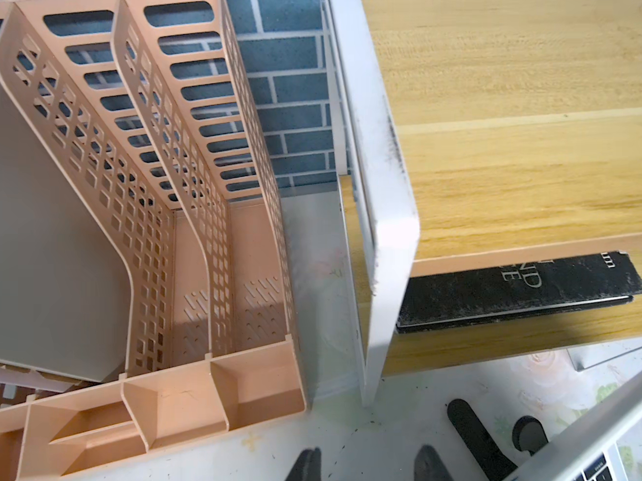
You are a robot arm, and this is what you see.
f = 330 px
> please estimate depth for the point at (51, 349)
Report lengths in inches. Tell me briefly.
The camera depth at the point at (51, 349) is 11.9 inches.
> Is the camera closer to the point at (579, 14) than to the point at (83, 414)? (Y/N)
Y
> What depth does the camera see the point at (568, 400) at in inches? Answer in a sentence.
The distance from the camera to the point at (568, 400) is 14.1 inches.
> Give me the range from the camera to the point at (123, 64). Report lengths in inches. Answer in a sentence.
The image puts the point at (123, 64) at a depth of 11.6 inches.
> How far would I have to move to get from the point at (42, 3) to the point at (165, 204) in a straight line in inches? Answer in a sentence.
As the crow flies, the point at (42, 3) to the point at (165, 204) is 9.1 inches.
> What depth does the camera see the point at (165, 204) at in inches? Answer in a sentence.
Seen from the camera, the point at (165, 204) lies at a depth of 19.9 inches.
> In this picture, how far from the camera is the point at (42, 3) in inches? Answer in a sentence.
The range from the camera to the point at (42, 3) is 12.5 inches.
